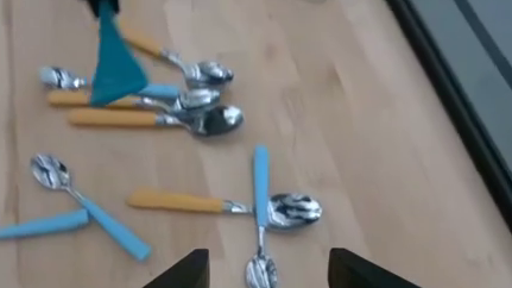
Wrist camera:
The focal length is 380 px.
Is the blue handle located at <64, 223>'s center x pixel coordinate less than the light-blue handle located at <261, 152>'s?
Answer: yes
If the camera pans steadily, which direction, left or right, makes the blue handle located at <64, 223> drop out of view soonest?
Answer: right
